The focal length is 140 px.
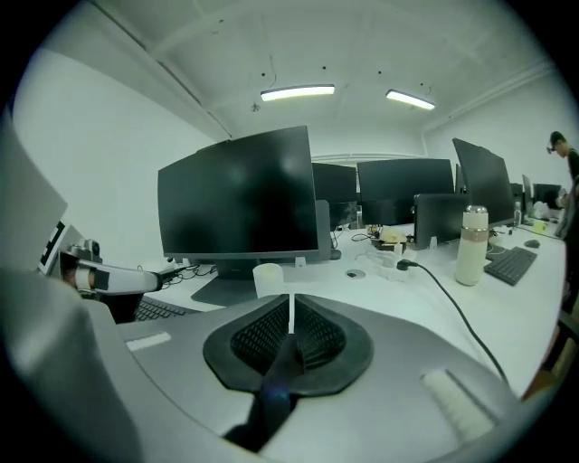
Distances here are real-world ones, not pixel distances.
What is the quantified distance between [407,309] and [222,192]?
517 mm

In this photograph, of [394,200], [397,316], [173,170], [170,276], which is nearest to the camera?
[397,316]

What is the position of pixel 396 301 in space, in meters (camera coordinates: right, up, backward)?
(0.247, -0.170, -0.248)

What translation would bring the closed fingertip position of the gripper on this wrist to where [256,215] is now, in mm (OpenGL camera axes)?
(-74, 84, -213)

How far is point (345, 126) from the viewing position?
266.8 centimetres

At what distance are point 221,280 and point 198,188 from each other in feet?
1.015

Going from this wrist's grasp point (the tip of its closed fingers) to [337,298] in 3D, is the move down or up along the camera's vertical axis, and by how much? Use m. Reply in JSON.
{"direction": "down", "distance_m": 0.123}

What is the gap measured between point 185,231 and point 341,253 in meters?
0.577

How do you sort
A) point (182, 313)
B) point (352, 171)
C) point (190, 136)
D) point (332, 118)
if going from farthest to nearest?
point (332, 118)
point (190, 136)
point (352, 171)
point (182, 313)

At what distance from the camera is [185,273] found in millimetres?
504

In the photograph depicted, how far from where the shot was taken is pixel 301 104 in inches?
93.75

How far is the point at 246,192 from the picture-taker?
31.6 centimetres

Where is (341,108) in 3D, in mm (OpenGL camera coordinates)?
(1156, 2738, -2394)

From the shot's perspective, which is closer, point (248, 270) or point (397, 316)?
point (397, 316)

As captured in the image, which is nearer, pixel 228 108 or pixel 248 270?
pixel 248 270

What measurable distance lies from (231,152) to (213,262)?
1.664 ft

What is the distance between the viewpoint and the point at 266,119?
2850mm

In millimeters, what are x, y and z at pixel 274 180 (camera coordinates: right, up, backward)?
(-37, 112, -305)

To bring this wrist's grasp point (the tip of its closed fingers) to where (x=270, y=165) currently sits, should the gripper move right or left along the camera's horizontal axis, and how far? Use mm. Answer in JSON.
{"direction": "left", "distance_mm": 39}

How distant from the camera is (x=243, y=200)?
31.9 centimetres

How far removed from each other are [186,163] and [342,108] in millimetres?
3626

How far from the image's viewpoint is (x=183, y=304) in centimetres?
30.5

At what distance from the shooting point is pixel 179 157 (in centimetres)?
148.4

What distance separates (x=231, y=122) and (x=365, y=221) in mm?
3758

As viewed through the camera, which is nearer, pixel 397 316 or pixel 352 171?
pixel 397 316

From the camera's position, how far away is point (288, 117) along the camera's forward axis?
2.788 metres

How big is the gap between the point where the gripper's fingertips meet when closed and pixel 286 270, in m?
0.409
